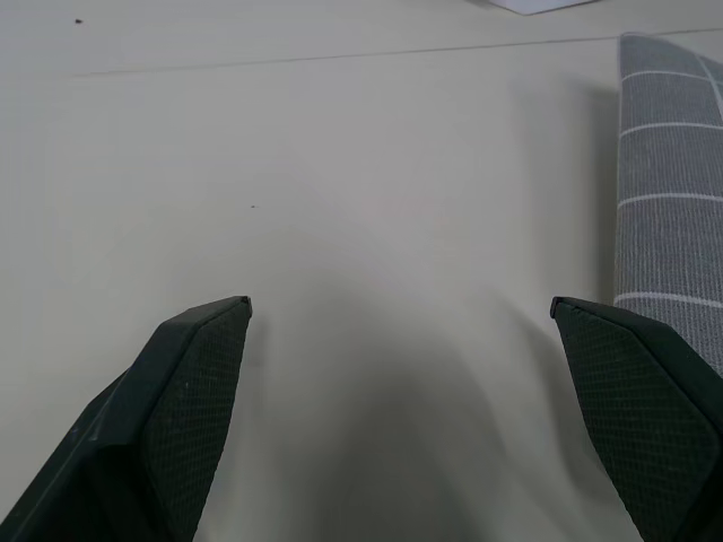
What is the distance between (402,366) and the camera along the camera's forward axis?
11.9cm

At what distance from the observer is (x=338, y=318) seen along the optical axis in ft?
0.417

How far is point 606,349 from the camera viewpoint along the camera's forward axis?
8.0cm

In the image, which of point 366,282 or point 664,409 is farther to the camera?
point 366,282

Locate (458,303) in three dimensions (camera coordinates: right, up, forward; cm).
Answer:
(2.9, -0.9, 13.3)

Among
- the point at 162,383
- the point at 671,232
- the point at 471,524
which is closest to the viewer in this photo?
the point at 162,383

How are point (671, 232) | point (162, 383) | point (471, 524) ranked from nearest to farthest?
1. point (162, 383)
2. point (471, 524)
3. point (671, 232)

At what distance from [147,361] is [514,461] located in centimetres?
8.4

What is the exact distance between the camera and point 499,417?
0.111 meters

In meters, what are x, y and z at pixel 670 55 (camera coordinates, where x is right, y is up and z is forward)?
(0.135, 0.094, 0.190)

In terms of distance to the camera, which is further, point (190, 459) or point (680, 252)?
point (680, 252)

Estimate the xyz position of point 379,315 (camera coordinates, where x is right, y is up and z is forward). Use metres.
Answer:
(0.006, -0.013, 0.129)

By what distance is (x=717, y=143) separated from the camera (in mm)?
148

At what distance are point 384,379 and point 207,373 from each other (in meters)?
0.053

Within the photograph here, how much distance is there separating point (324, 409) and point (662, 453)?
70mm

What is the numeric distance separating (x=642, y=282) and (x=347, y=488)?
0.090m

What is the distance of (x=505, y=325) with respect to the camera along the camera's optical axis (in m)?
0.128

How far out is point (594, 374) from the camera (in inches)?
3.30

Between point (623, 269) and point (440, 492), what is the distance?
3.10 inches

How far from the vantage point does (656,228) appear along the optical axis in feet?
0.415

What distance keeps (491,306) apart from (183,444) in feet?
0.310

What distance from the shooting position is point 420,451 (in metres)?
0.105
